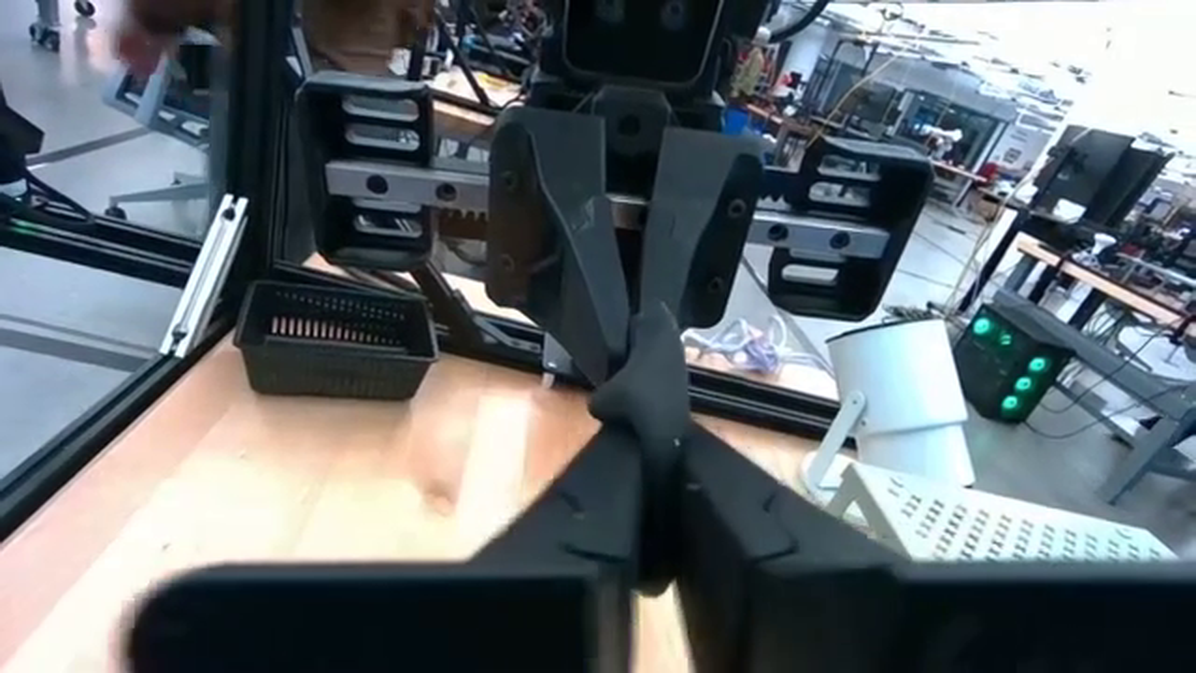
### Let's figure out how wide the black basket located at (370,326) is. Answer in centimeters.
15.6

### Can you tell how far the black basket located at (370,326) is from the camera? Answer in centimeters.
59.4

